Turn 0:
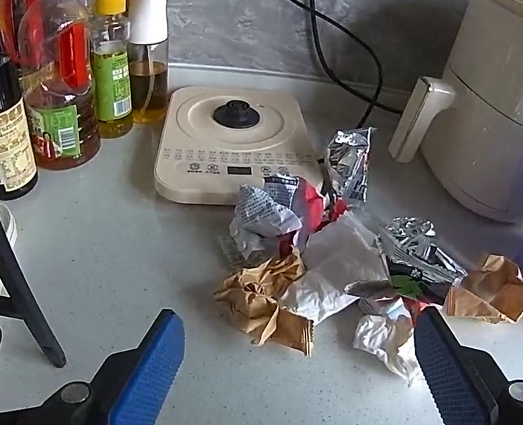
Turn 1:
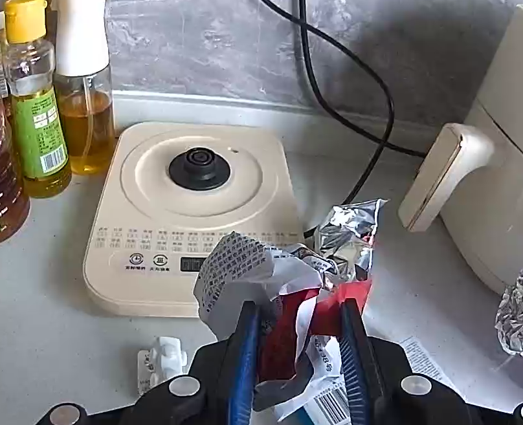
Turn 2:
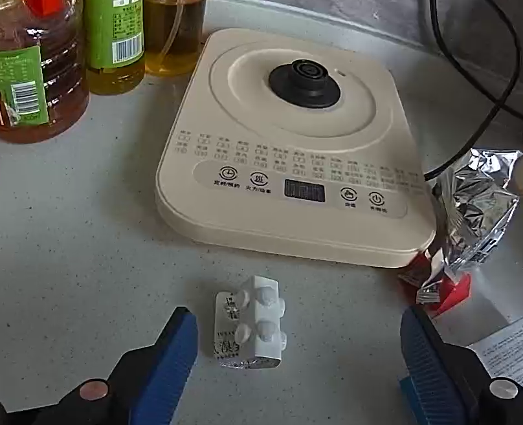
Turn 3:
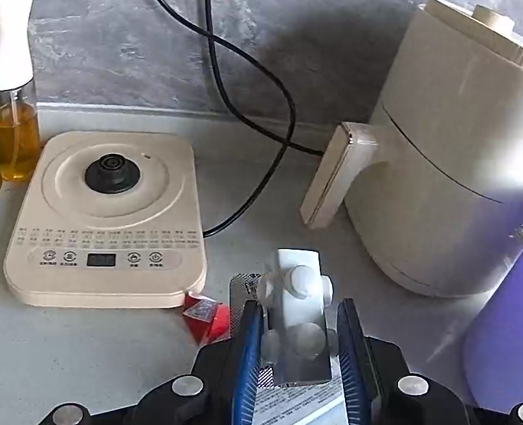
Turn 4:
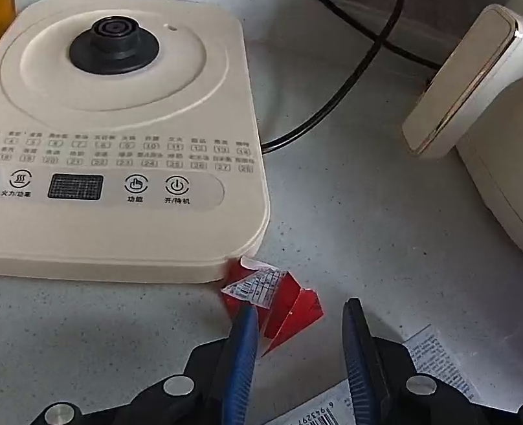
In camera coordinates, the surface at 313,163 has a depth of 9.6 inches.
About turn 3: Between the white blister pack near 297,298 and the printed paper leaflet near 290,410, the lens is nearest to the white blister pack.
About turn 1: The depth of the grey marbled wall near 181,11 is 13.9 inches.
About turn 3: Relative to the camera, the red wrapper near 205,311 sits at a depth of 11.7 inches.
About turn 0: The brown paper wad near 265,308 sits 11.2 inches from the camera.
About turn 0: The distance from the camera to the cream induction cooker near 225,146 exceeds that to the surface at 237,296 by 5.6 inches.
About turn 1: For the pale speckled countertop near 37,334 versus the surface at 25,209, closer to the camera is the pale speckled countertop near 37,334.
